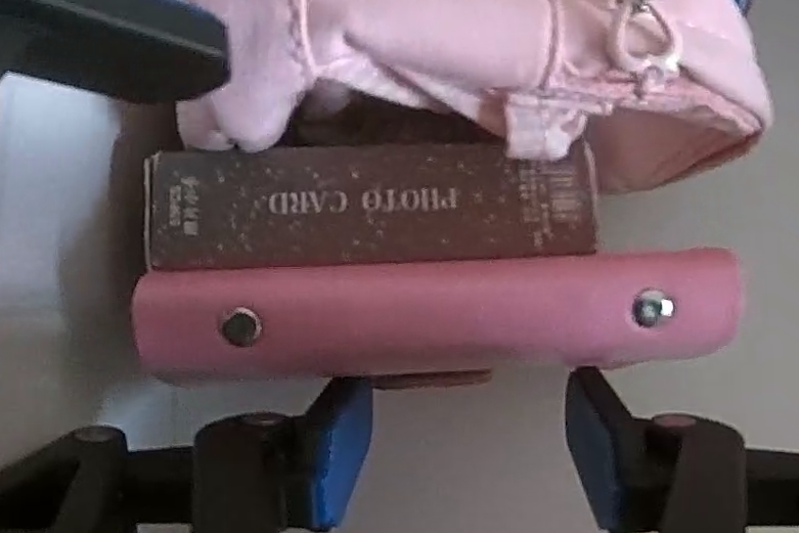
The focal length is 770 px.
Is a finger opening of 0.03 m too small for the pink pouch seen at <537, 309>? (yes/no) No
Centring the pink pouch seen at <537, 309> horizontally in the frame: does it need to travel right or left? left
